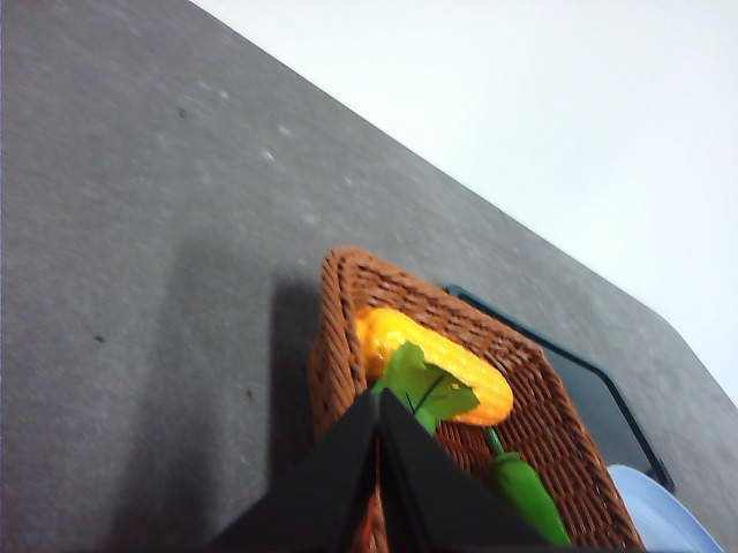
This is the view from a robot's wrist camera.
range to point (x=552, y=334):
63 cm
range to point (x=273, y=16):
66 cm
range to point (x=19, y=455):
18 cm
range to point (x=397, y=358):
26 cm
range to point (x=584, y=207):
94 cm
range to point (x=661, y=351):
94 cm
